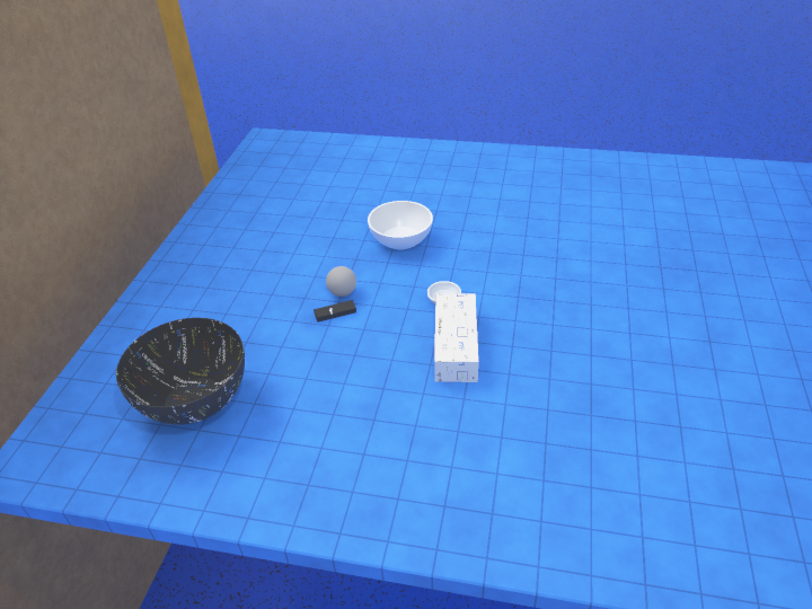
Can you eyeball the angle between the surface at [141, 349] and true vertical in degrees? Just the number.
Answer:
10
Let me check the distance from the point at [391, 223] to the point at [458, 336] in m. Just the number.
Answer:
0.33
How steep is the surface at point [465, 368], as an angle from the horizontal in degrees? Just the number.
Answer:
90
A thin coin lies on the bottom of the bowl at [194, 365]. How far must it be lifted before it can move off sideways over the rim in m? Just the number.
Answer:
0.08
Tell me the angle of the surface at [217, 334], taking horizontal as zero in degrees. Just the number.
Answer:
76
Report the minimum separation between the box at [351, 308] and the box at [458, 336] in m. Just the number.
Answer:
0.12
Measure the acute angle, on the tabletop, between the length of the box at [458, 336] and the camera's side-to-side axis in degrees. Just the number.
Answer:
87
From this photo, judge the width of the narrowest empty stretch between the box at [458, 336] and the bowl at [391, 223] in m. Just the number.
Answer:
0.14
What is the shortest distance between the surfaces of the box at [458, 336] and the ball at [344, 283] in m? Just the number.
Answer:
0.13
